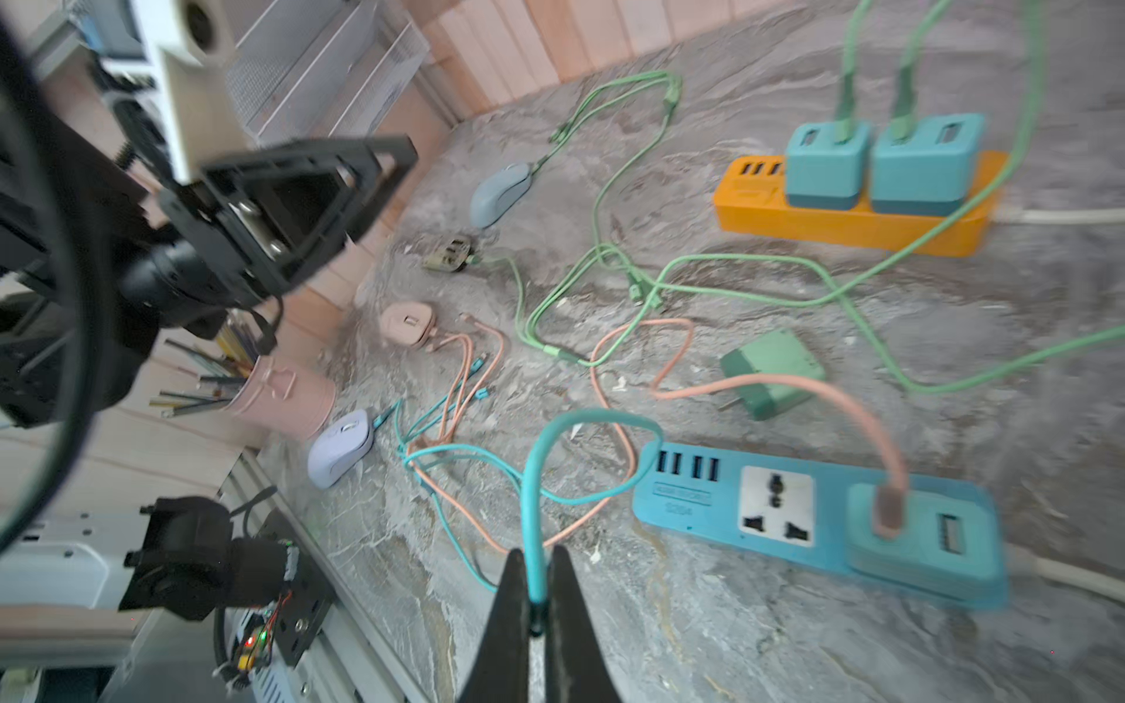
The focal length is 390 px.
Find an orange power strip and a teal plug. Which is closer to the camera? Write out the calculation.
Orange power strip: pixel (752, 206), depth: about 30.3 cm
Teal plug: pixel (943, 558), depth: about 15.7 cm
Depths: 15.7 < 30.3
Closer to the camera: teal plug
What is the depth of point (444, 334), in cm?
51.0
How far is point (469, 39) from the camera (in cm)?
68.4
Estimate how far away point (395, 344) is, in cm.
56.8
